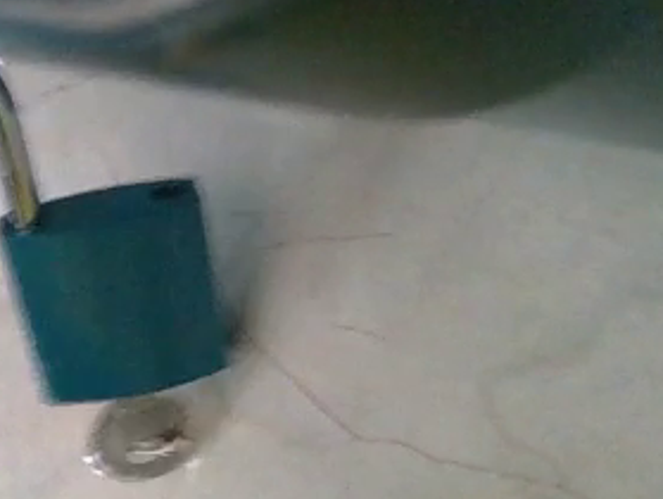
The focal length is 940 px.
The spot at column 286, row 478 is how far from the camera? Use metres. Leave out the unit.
0.117
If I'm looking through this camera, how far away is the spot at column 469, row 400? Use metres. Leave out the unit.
0.102
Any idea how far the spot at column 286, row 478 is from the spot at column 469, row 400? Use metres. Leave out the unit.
0.028
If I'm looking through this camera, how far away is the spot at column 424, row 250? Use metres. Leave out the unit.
0.106
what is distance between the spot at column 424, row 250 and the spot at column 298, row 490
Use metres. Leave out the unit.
0.034
